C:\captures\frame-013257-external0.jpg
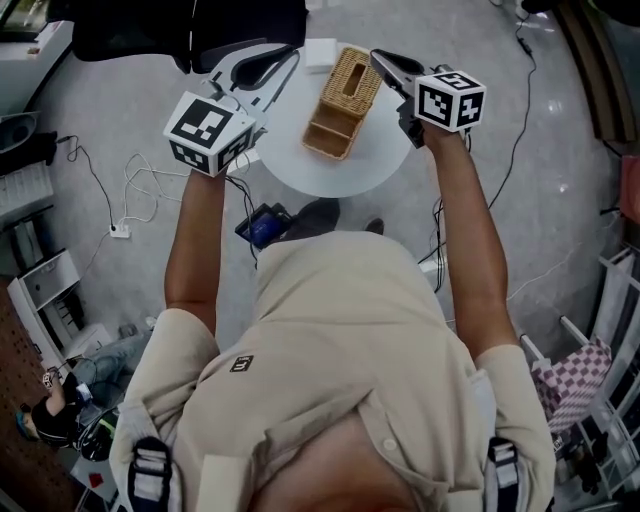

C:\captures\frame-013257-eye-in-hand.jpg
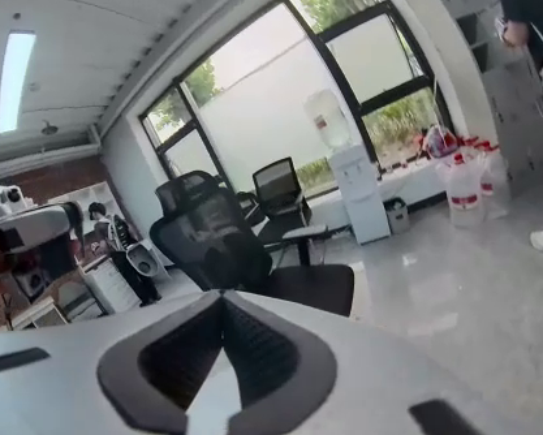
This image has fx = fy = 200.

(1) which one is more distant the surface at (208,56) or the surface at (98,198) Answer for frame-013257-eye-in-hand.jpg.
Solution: the surface at (98,198)
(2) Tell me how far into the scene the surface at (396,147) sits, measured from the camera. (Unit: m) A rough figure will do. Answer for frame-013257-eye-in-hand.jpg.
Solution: 2.0 meters
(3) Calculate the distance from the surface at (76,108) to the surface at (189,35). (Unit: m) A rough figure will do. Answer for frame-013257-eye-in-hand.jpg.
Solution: 1.9 meters
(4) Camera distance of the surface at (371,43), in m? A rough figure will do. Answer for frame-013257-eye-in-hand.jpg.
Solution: 1.6 meters
